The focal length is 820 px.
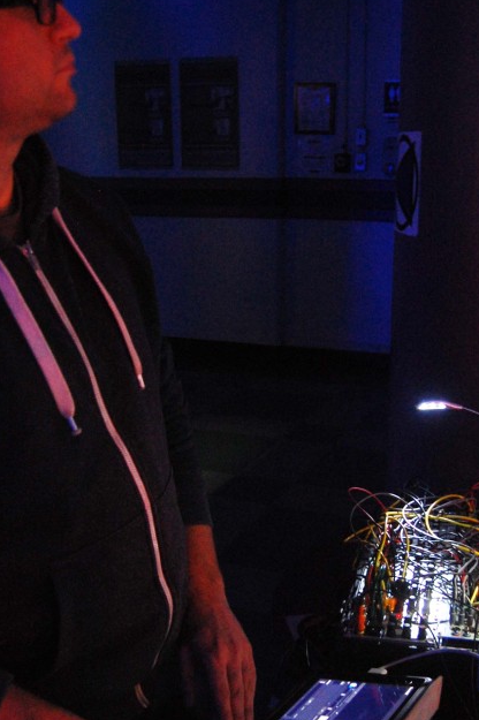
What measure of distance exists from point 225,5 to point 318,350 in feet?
8.21

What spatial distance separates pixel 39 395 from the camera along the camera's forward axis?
0.94m

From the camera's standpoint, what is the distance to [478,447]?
2.52 metres

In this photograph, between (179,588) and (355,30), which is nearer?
(179,588)

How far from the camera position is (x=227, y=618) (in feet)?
3.85

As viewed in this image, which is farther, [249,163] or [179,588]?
[249,163]

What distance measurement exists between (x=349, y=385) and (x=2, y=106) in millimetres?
4966

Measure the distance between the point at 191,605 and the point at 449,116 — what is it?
5.75 feet

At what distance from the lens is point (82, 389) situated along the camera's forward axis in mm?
1002

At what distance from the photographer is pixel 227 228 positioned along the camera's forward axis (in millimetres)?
6354

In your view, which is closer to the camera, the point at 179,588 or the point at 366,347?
the point at 179,588

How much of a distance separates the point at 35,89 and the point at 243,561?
259 centimetres

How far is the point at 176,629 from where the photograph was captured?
1.14 m

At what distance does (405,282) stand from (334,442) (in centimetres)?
209

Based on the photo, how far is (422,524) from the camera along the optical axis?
6.11ft

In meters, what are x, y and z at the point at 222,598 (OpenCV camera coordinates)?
(-0.03, 0.36, 1.20)

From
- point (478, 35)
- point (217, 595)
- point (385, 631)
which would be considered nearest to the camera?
point (217, 595)

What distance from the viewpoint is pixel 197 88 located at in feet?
20.4

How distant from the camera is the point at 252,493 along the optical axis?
3.95m

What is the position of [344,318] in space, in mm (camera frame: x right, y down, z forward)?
(785, -303, 6108)

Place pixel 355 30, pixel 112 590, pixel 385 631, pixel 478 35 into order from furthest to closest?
pixel 355 30
pixel 478 35
pixel 385 631
pixel 112 590

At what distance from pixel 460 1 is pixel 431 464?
1356 millimetres

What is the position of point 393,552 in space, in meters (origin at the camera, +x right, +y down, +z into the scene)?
(0.34, 0.42, 1.74)
